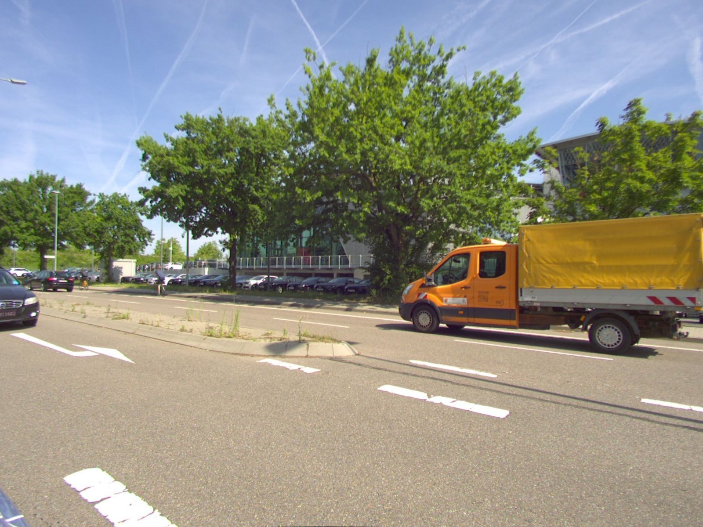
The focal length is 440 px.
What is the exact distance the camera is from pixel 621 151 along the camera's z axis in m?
14.0

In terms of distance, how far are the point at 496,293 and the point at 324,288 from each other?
60.8ft

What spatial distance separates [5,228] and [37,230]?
302cm

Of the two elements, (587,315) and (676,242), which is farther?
(587,315)

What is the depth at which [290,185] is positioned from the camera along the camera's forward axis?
20930 mm

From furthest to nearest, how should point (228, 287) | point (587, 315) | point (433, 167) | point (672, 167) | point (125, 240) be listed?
point (125, 240) > point (228, 287) > point (433, 167) > point (672, 167) > point (587, 315)

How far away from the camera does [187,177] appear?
25.0m

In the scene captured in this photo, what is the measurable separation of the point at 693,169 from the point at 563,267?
8.98 meters

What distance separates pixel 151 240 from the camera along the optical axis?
41835 mm

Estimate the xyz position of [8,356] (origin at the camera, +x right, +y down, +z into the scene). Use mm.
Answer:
(-5670, 1490, 6925)

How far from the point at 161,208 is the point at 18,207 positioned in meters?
36.7

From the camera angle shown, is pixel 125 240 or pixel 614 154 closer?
pixel 614 154

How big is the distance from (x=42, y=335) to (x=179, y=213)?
17780 mm

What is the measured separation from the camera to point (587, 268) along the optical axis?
28.9 feet

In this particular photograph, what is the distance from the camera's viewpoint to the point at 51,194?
4742 centimetres

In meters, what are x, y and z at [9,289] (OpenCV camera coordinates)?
(-8.61, 0.63, 10.57)

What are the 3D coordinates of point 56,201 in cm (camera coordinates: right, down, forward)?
(-3651, -741, 5213)

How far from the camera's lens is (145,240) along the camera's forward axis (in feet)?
136

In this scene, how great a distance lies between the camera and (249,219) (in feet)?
87.5

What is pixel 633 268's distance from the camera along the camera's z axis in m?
8.39

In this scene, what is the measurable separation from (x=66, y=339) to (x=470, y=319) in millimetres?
8791

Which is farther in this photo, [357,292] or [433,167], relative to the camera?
[357,292]

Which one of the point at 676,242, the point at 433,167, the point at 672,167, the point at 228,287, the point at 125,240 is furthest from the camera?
the point at 125,240
